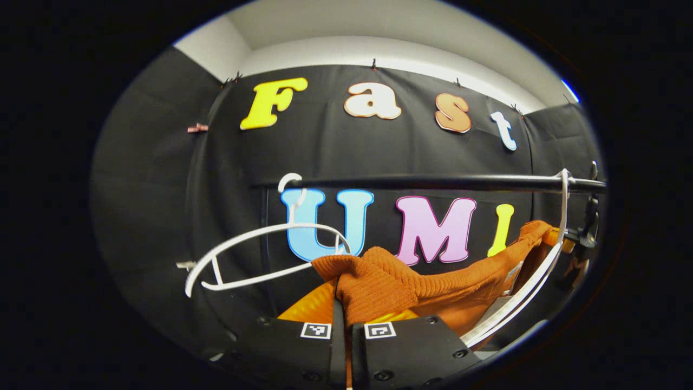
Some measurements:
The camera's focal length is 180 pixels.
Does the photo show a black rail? yes
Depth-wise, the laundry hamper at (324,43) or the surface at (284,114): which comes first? not in frame
